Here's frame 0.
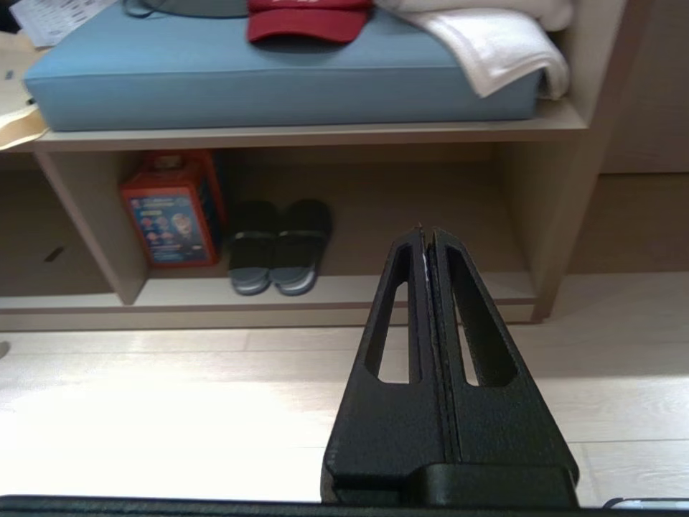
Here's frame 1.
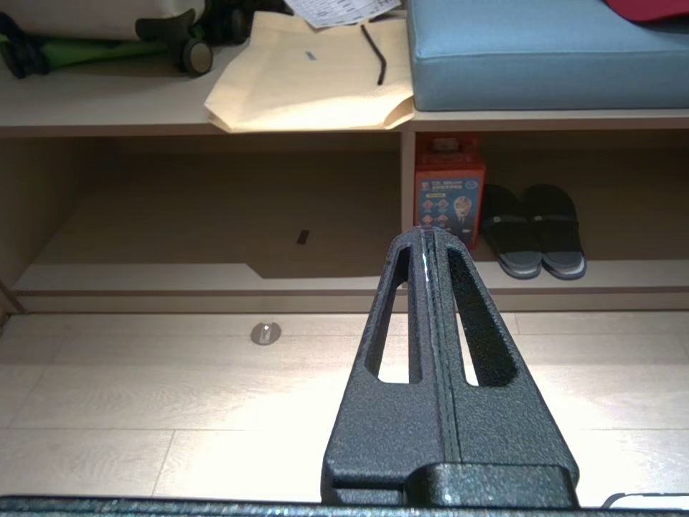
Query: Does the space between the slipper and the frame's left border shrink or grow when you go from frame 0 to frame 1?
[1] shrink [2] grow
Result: 2
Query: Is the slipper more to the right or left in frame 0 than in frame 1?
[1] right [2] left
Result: 2
